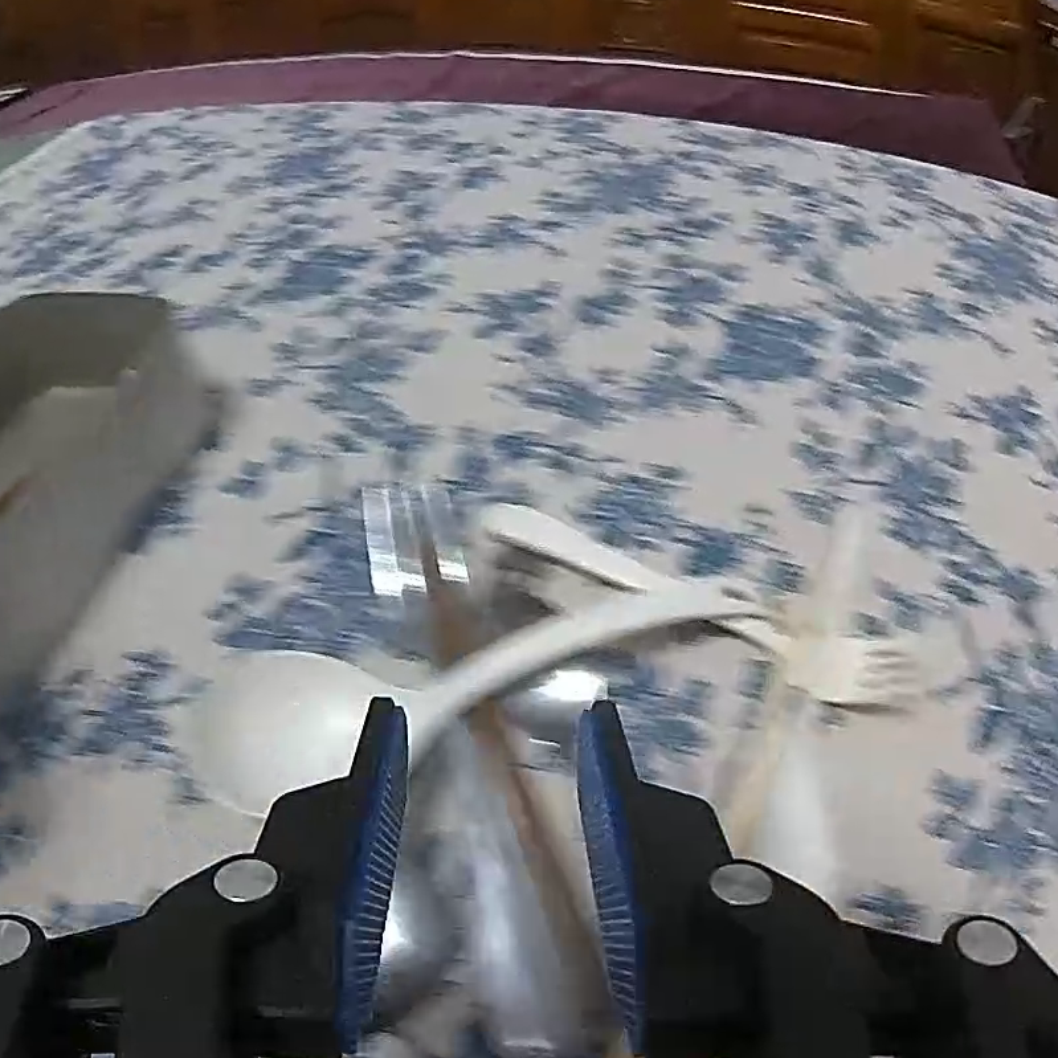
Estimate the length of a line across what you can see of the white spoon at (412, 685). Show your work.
Physical size ≈ 16.2 cm
Edges: (197, 754), (724, 586)
Apparent size = √((724 - 197)² + (754 - 586)²) = 553 px
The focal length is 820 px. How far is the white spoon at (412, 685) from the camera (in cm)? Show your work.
Depth = focal length · physical size / apparent size = 820 · 16.2 / 553 = 24.0 cm
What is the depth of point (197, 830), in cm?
20.6
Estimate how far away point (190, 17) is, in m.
1.271
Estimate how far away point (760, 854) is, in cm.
19.0
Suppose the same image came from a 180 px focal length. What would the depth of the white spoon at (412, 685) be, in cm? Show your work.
Depth = focal length · physical size / apparent size = 180 · 16.2 / 553 = 5.3 cm
